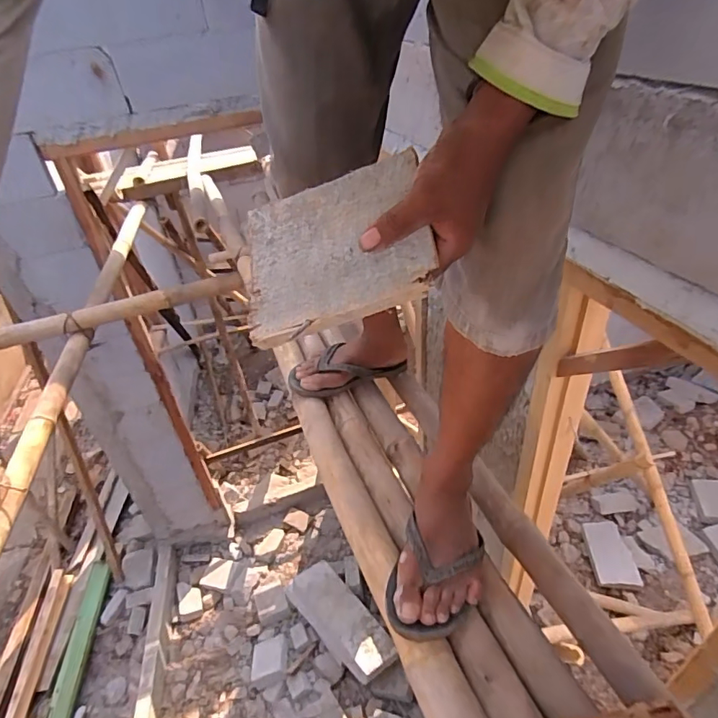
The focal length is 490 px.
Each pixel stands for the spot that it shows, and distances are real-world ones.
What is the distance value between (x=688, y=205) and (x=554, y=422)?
53.1 cm

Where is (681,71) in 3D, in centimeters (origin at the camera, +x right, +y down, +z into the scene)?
(36.0, -32.0, 54.8)

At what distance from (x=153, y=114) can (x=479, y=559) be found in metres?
1.905

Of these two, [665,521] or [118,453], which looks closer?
[665,521]

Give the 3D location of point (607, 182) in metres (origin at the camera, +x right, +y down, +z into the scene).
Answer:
(0.347, -0.247, 0.687)

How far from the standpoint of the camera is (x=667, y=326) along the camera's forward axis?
65.1 cm

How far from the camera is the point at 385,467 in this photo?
807 millimetres

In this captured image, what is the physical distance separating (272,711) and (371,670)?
0.528 meters

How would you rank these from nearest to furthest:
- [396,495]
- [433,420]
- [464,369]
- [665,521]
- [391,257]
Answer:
1. [391,257]
2. [464,369]
3. [396,495]
4. [433,420]
5. [665,521]

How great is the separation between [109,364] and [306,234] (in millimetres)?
2259

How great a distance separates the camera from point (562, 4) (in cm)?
33.2

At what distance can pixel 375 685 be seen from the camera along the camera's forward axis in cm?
235.2

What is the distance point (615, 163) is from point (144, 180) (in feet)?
7.517

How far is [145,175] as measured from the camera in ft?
8.032

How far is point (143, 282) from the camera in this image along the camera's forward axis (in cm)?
257.3

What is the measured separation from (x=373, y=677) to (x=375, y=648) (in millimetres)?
124

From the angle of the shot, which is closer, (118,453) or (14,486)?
(14,486)

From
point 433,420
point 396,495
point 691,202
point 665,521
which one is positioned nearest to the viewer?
point 691,202

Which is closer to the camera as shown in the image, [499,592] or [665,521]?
[499,592]

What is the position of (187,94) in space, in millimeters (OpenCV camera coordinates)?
(-653, -1006, 1864)

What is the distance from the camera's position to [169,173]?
8.232 feet

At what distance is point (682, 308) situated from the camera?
0.632m

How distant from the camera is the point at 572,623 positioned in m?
0.617
